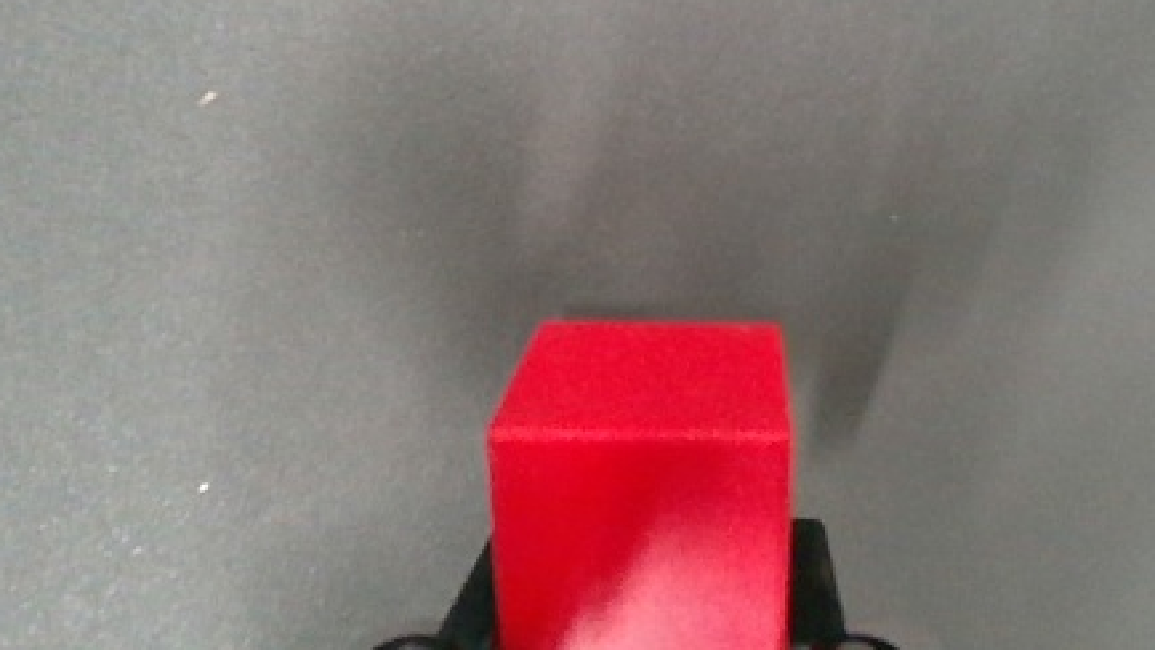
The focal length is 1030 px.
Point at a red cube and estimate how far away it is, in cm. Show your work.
Pixel: (640, 502)
Edge pixels: (491, 506), (791, 506)
Span in the image = 791 - 491 = 300 px
Actual span ~ 3.6 cm
Depth = focal length * actual span / span in the image = 1030 * 3.6 / 300 = 12.4 cm
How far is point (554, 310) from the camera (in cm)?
16.7
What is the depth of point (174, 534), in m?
0.162
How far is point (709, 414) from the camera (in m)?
0.126
